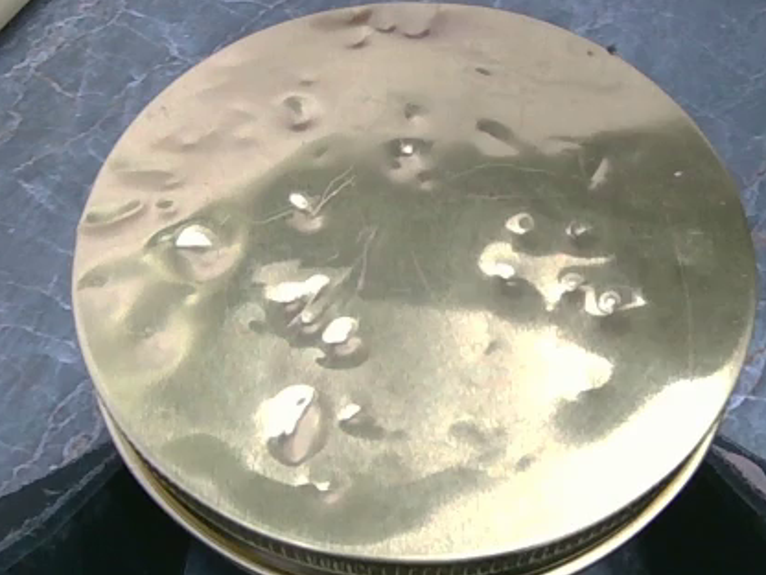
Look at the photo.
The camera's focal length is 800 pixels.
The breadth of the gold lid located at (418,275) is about eight centimetres.
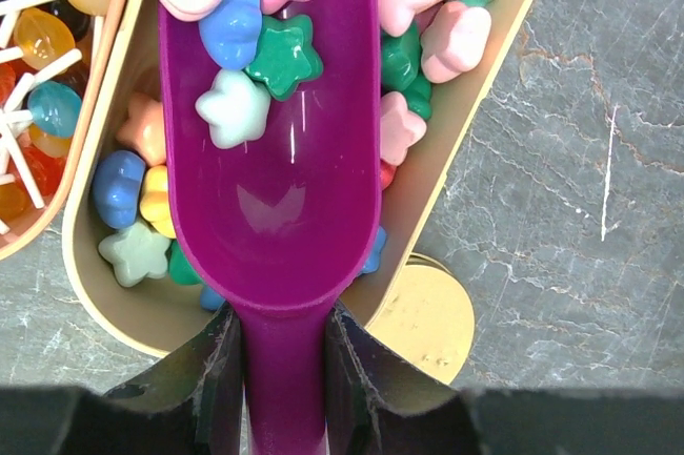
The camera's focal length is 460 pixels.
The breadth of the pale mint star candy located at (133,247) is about two centimetres.
